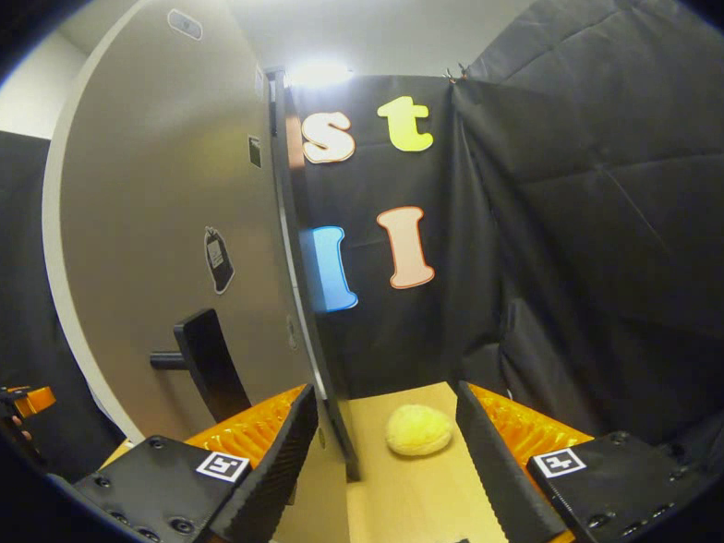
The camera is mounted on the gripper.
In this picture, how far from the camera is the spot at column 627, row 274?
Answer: It's roughly 454 millimetres from the lens.
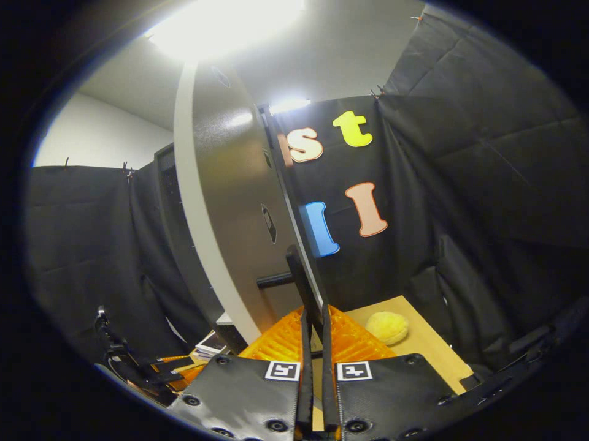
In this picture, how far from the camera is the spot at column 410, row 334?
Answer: It's roughly 548 millimetres from the lens.
